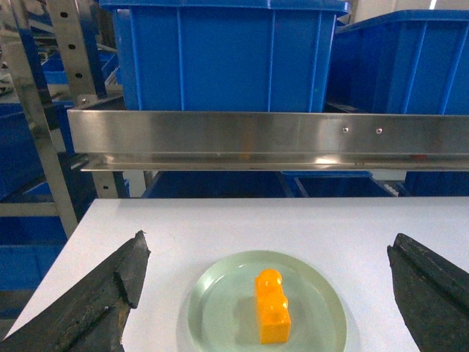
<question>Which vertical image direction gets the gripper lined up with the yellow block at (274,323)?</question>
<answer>down</answer>
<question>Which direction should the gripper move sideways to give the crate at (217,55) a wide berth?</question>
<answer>right</answer>
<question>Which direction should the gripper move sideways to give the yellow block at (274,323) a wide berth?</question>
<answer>left</answer>
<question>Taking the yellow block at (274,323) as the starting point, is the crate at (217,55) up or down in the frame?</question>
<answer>up</answer>
